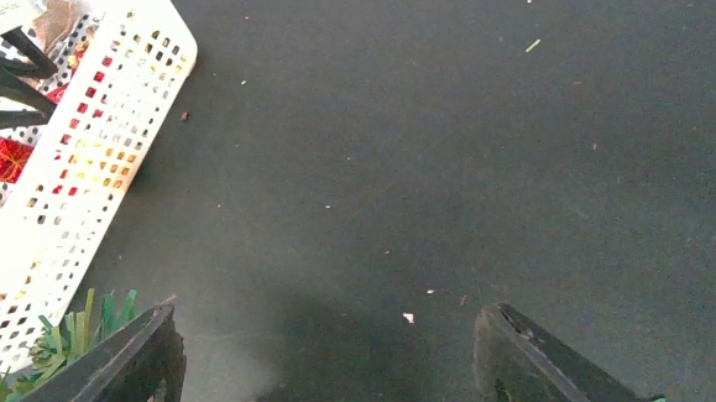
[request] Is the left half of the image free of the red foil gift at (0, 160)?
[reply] no
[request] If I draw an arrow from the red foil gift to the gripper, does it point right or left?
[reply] right
